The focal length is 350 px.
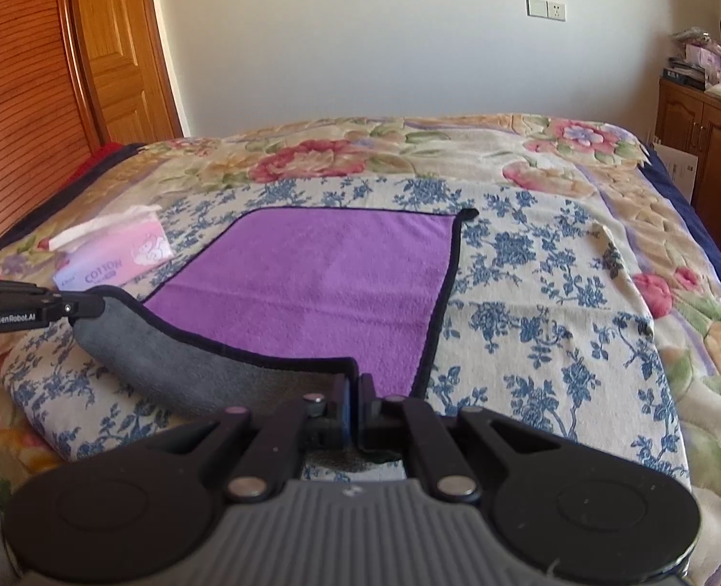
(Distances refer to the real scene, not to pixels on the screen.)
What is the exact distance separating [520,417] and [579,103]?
5.280 feet

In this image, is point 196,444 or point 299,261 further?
point 299,261

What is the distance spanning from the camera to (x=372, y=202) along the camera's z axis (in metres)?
0.455

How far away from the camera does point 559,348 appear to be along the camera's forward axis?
9.06 inches

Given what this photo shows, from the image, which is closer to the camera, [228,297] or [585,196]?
[228,297]

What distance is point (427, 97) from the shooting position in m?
1.395

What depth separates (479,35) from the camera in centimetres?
114.7

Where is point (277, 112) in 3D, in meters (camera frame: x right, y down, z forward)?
(-0.413, -0.914, 1.604)

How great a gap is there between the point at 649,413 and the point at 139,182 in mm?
966

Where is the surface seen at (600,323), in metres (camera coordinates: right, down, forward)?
(0.190, 0.023, 0.236)

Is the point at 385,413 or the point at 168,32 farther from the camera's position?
the point at 168,32

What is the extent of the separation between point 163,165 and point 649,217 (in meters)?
1.052

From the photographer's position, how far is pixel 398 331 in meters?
0.257

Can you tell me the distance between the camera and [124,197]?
65.2 centimetres

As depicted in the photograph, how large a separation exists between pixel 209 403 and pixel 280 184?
431 millimetres

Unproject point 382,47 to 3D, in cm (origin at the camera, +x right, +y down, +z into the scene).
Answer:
(9.9, -107.4, 129.0)

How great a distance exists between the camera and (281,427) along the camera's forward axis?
7.9 cm

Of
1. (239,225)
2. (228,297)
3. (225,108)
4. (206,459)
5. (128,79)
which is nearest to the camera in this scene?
(206,459)

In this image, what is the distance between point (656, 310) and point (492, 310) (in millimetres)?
201

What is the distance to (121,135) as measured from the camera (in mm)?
1326

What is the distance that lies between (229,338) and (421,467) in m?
0.237

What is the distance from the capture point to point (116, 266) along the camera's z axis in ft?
1.135

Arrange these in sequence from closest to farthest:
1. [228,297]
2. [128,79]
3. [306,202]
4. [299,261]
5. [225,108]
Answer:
[228,297] → [299,261] → [306,202] → [128,79] → [225,108]
